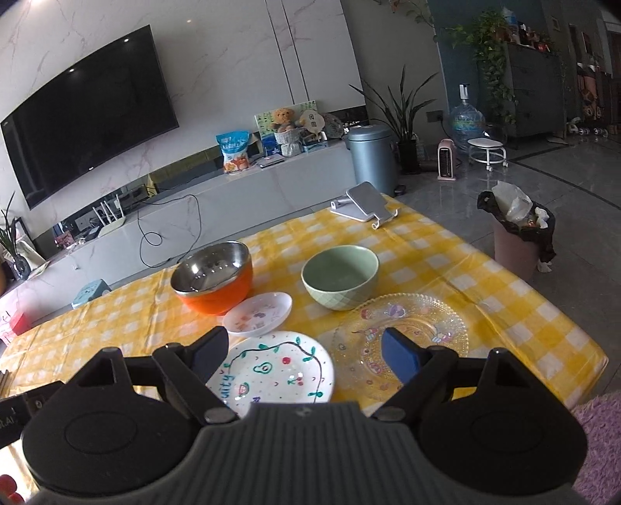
Compare the depth of the bin and the green bowl. Which is farther? The bin is further away.
Need to know the nearer one: the small white dish or the phone stand. That would be the small white dish.
How wide does the hand have to open to take the green bowl? 9.6 cm, roughly.
The phone stand at (x=365, y=204) and the green bowl at (x=340, y=278): distance? Roughly 19.6 cm.
